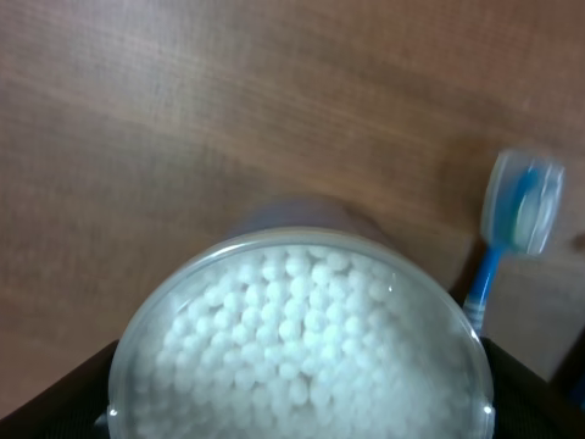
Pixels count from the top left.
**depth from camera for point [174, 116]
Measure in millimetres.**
~153 millimetres

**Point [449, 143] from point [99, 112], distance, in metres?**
~0.135 metres

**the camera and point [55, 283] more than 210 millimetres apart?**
no

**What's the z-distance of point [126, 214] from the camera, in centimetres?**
~16.2 centimetres

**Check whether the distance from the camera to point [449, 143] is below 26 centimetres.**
yes

